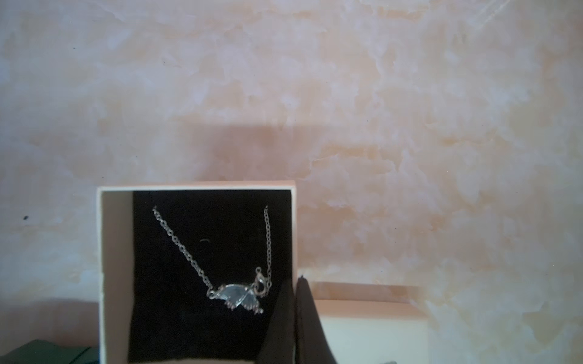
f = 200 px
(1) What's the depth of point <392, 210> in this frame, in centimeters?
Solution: 17.9 cm
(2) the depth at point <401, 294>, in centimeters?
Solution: 16.9 cm
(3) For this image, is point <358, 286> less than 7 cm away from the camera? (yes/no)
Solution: no
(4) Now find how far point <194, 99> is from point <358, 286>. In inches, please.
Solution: 7.9 in
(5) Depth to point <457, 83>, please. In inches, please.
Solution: 8.2 in
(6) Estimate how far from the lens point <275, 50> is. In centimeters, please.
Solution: 19.1 cm
